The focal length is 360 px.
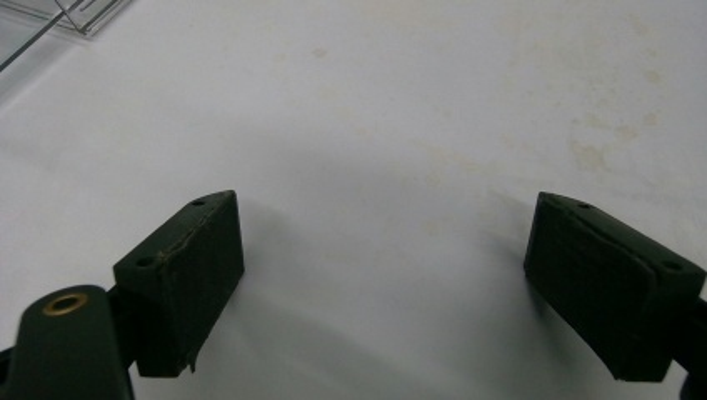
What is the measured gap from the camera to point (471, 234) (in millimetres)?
112

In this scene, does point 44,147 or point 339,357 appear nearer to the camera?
point 339,357

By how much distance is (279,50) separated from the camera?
0.477 feet

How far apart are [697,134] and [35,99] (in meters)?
0.241

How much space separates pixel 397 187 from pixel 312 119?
4.0 cm

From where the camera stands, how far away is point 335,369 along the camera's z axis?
94mm

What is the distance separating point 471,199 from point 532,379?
0.053 m

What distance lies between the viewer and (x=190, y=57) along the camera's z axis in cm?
14.3

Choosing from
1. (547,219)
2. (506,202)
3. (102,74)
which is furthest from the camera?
(102,74)

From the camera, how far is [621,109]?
0.441ft

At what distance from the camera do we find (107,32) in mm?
149

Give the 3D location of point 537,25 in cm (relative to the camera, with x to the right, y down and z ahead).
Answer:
(7.9, -7.5, 15.4)

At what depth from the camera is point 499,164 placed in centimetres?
12.3

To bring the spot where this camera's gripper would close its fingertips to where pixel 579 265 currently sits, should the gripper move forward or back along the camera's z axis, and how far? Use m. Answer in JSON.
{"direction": "back", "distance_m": 0.038}

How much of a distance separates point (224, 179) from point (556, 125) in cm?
11.8

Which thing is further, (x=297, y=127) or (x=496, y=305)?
(x=297, y=127)

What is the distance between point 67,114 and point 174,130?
0.041m

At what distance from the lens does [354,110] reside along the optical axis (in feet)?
0.434

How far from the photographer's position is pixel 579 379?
87 mm

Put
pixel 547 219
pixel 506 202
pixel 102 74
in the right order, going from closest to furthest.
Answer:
pixel 547 219 < pixel 506 202 < pixel 102 74

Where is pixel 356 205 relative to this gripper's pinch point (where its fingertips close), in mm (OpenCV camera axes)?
(-8, -5, 3)

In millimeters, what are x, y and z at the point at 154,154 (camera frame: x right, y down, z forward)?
(-68, -16, 123)

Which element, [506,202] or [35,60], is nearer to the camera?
[506,202]

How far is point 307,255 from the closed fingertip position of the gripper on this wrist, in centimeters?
2.5

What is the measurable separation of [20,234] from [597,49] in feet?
0.716

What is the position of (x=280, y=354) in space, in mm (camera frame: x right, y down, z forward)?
(-19, 41, 96)

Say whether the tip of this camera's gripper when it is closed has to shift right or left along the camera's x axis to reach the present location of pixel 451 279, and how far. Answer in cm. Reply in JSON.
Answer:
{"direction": "right", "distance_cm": 2.0}
